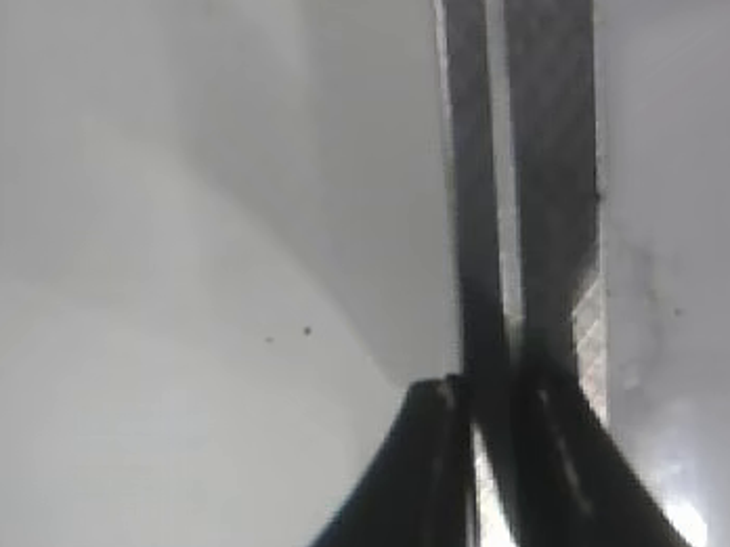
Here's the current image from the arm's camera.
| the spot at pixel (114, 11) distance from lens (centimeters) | 15 |
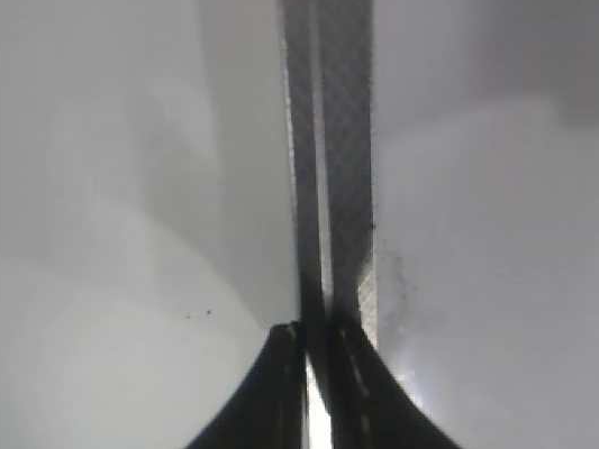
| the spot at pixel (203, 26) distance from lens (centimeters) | 14 |
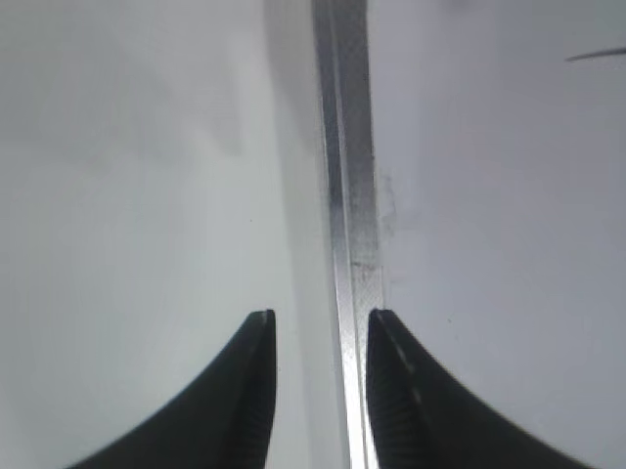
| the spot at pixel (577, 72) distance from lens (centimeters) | 20 |
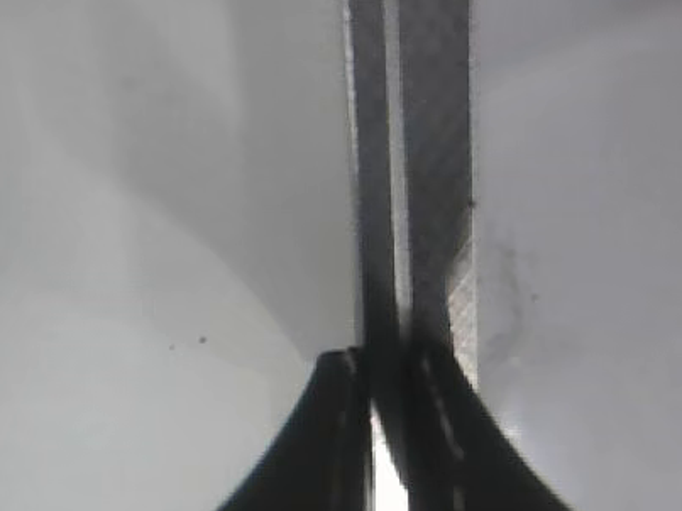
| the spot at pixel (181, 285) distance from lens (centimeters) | 17 |
